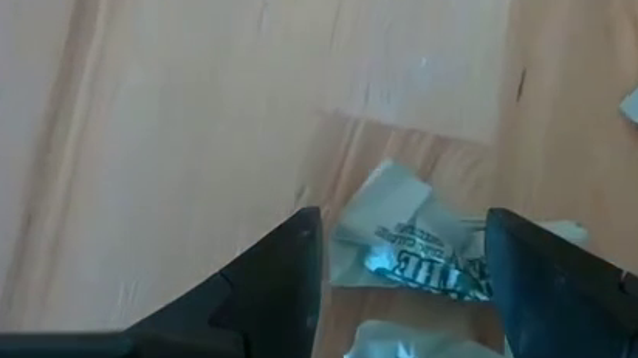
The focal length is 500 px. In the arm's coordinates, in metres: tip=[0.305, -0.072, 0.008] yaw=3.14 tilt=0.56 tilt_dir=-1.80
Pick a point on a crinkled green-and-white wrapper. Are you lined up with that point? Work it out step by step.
Crinkled green-and-white wrapper: at (406, 244)
Where the gripper would land: (406, 230)
Gap right in the image ≈ -0.001 m
Gap up in the image ≈ -0.003 m
Image right, in the arm's axes = (cos(yaw), sin(yaw)) = (cos(3.14), sin(3.14)) = (-1.000, 0.002)
Image up, in the arm's axes = (-sin(yaw), cos(yaw)) = (-0.002, -1.000)
Move = gap right × image right + gap up × image up = -0.001 × (-1.000, 0.002) + (-0.003) × (-0.002, -1.000) = (0.001, 0.003) m
Target = tip + move = (0.305, -0.072) + (0.001, 0.003) = (0.306, -0.069) m
Length of the move = √(0.001² + 0.003²) = 0.003 m
Lined up (within 0.02 m)? 0.003 < 0.02, so yes
